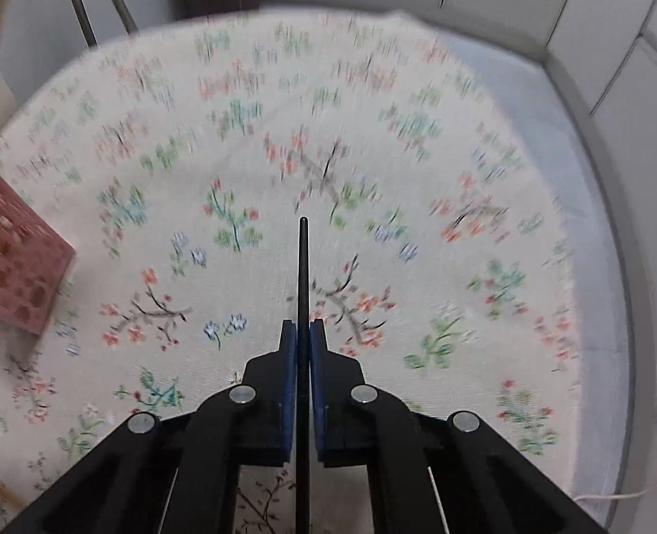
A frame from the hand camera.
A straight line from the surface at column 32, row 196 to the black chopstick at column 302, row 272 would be 0.261 m long.
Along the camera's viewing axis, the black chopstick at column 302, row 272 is 0.175 m out.
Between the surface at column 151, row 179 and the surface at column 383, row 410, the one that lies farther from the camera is the surface at column 151, row 179.
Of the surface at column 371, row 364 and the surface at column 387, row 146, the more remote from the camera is the surface at column 387, row 146.
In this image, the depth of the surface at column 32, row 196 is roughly 0.197 m.
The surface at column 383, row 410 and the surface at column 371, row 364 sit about 0.098 m from each other.
